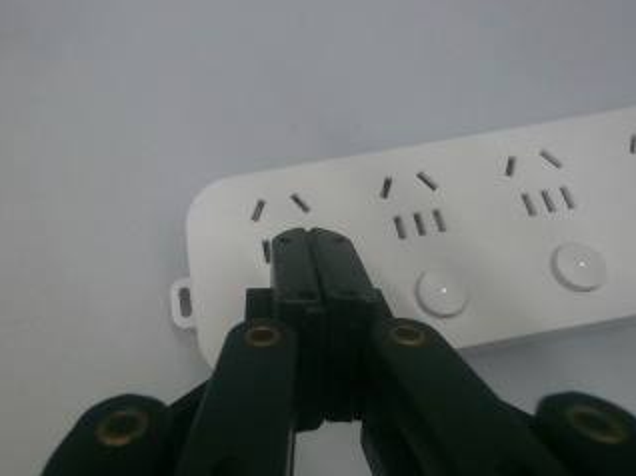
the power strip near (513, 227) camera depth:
13.2 cm.
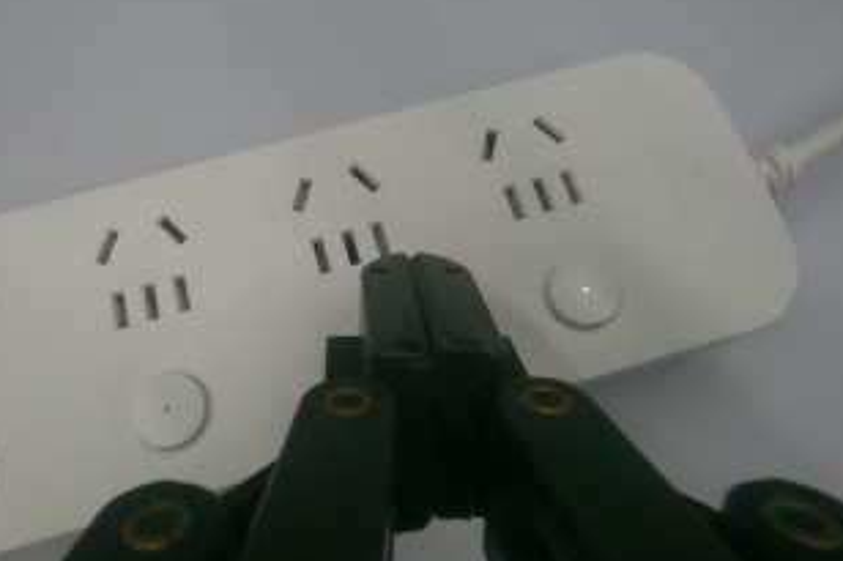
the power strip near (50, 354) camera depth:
11.6 cm.
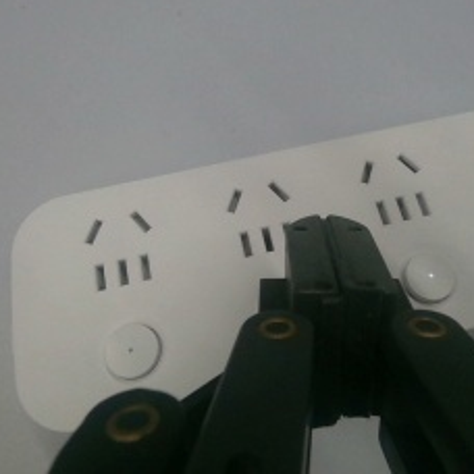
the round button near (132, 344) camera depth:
11.7 cm.
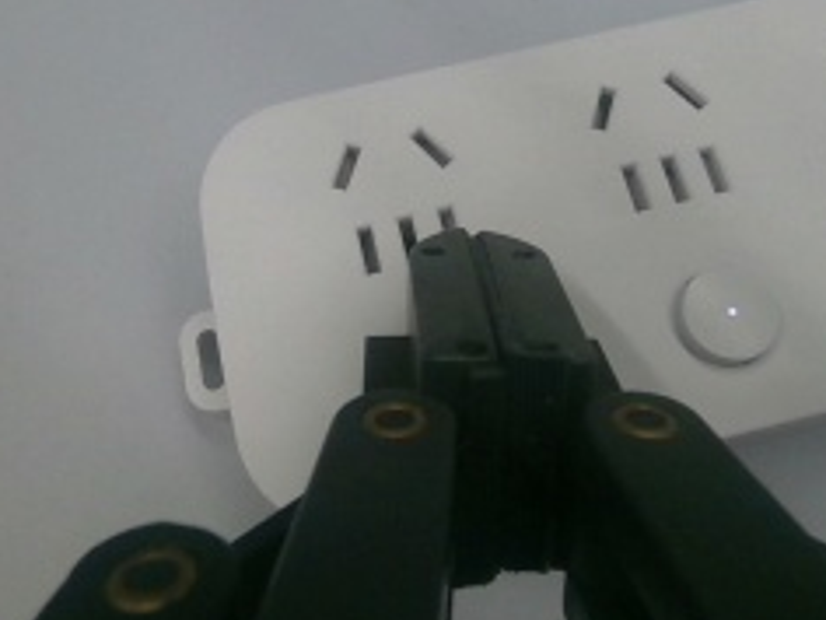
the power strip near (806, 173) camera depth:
11.5 cm.
